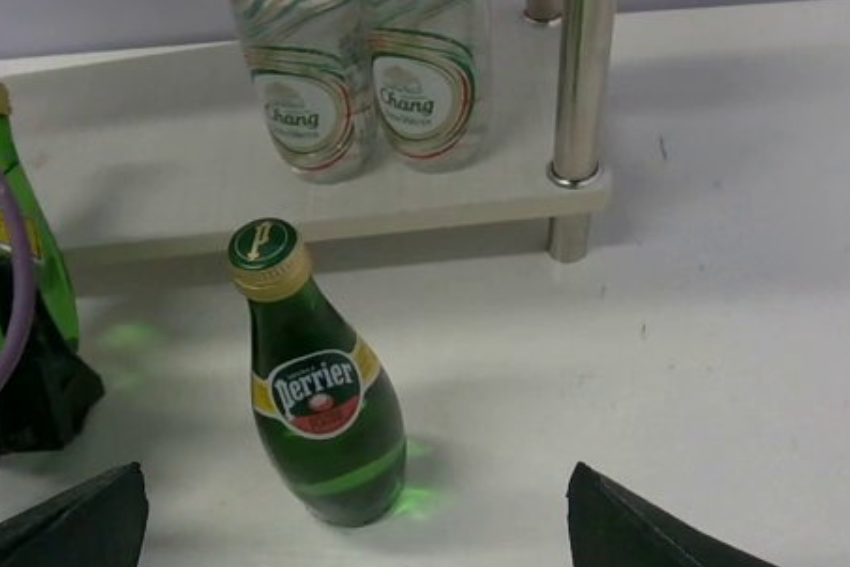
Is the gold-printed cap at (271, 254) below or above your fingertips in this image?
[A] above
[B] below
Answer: A
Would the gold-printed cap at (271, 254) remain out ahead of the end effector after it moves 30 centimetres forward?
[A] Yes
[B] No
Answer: B
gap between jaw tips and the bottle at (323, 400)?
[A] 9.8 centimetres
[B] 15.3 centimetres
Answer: B
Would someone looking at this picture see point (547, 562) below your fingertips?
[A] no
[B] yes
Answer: B
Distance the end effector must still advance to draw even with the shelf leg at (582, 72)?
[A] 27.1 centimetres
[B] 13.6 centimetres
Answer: A
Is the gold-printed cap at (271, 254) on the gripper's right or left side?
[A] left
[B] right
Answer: A
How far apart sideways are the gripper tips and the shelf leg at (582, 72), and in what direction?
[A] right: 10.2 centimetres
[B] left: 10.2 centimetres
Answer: A
